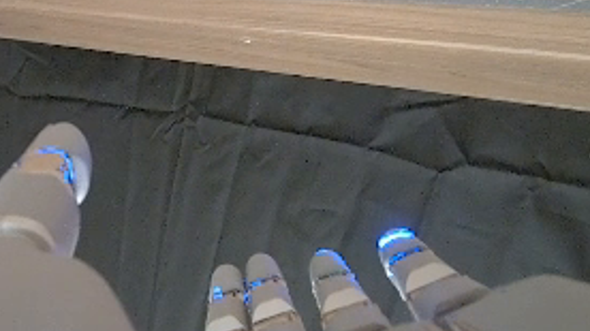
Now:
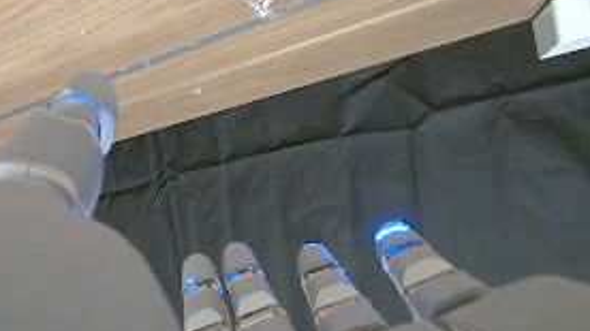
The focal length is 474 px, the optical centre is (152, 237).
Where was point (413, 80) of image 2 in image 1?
[461, 123]
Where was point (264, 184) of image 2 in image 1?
[276, 163]
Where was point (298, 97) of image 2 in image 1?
[344, 90]
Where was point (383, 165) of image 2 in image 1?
[397, 194]
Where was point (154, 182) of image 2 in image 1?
[173, 114]
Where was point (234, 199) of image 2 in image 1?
[242, 164]
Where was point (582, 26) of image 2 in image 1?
out of view
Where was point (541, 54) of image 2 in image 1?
out of view
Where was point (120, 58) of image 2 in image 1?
out of view
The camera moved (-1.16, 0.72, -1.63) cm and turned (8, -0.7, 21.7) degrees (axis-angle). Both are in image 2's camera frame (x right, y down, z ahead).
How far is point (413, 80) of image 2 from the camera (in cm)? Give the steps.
Same point in image 1: (461, 123)
Lens distortion: small, but non-square pixels can throw off triangulation
Estimated depth ≈ 67.0 cm
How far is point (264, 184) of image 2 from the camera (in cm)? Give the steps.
Same point in image 1: (276, 163)
Lens distortion: small
Corrected for the turn = (276, 163) rotated by (-8, 0.7, -21.7) degrees = (256, 187)
Parallax in x = 256 - 264 = -8 px, too small to triangulate
Estimated depth ≈ 78.6 cm
